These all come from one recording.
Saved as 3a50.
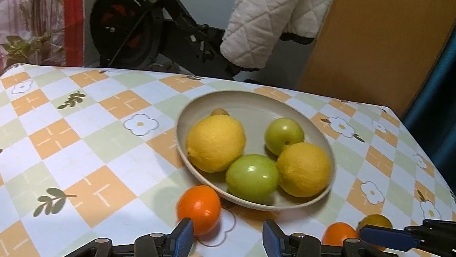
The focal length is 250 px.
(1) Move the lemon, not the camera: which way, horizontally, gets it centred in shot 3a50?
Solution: left
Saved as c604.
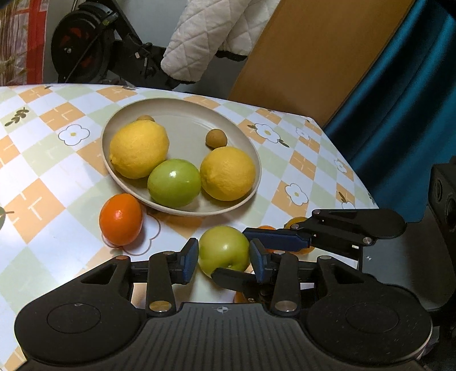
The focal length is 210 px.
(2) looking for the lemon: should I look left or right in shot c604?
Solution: left
